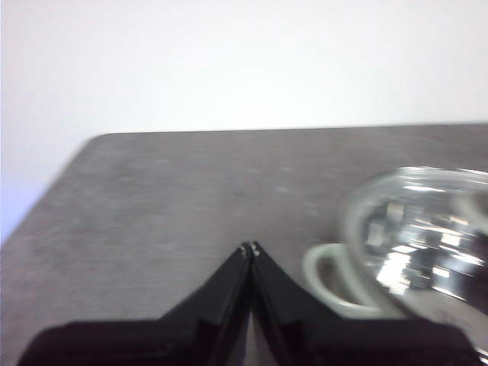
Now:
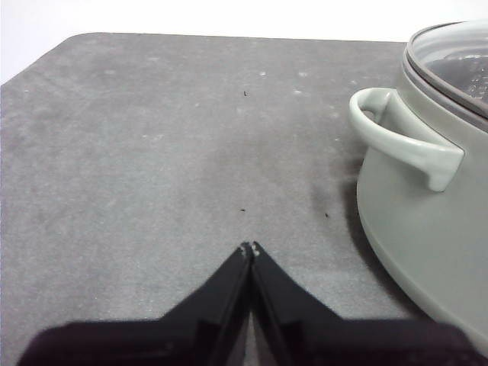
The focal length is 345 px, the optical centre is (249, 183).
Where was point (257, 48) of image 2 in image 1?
[247, 143]
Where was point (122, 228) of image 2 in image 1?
hidden
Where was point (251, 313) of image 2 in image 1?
on the gripper
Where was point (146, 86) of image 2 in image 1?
[156, 191]
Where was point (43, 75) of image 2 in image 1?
[72, 186]
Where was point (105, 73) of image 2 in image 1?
[122, 179]
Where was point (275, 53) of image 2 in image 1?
[263, 148]
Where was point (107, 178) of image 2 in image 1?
[130, 290]
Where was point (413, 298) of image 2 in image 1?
out of view
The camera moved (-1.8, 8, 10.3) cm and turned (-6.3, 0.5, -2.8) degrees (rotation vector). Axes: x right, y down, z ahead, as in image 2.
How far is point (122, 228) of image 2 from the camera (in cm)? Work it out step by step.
Same point in image 1: hidden, so can't triangulate
Estimated depth: about 28.2 cm
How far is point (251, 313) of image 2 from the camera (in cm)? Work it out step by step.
Same point in image 1: it moves with the camera, so can't triangulate
Estimated depth: about 12.1 cm
